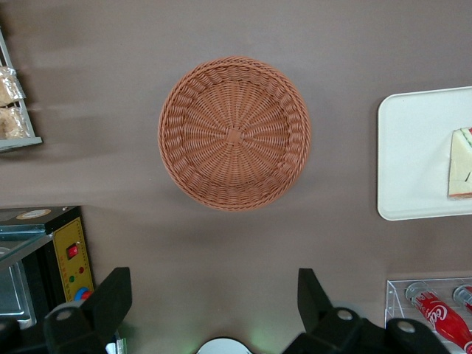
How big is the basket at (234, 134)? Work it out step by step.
True size: about 29.0 cm
Edges: (234, 57), (234, 210)
Size in pixels = 210 - 57 = 153 px
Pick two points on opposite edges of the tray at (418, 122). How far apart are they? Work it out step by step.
True size: about 26.5 cm
Edges: (424, 91), (424, 217)
Size in pixels = 217 - 91 = 126 px
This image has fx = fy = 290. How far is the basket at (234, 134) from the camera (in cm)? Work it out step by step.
Distance = focal length * true size / size in pixels = 290 * 29.0 / 153 = 55.0 cm
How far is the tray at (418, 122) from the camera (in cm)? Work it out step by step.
Distance = focal length * true size / size in pixels = 290 * 26.5 / 126 = 61.0 cm
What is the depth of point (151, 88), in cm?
58.7
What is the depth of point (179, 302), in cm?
69.6
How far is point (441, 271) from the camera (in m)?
0.65
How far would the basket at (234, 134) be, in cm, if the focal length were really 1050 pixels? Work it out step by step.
Distance = focal length * true size / size in pixels = 1050 * 29.0 / 153 = 199.0 cm
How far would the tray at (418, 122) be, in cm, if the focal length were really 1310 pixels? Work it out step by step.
Distance = focal length * true size / size in pixels = 1310 * 26.5 / 126 = 275.5 cm
